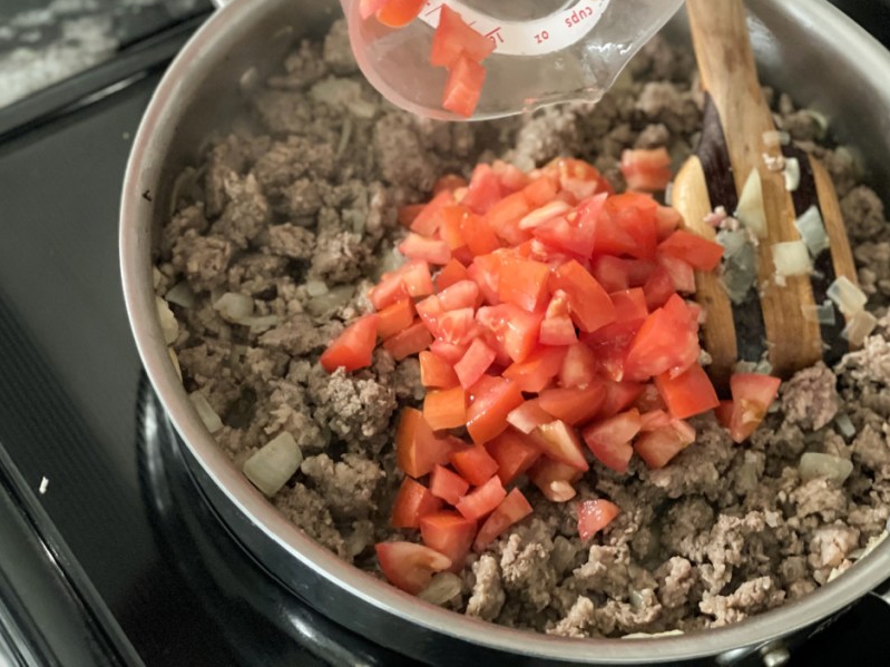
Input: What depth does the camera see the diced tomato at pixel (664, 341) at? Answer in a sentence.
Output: The depth at the diced tomato at pixel (664, 341) is 524 millimeters.
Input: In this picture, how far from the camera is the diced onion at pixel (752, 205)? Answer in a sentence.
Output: The photo places the diced onion at pixel (752, 205) at a depth of 560 millimeters.
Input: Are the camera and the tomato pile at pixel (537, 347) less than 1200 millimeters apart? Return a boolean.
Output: true
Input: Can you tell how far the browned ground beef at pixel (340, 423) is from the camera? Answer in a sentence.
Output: Along the camera's viewing axis, the browned ground beef at pixel (340, 423) is 524 millimeters out.
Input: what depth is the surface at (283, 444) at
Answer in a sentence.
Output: The distance from the camera to the surface at (283, 444) is 515 millimeters.
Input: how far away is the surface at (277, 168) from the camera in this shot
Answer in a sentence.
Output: The distance between the lens and the surface at (277, 168) is 576 millimeters.
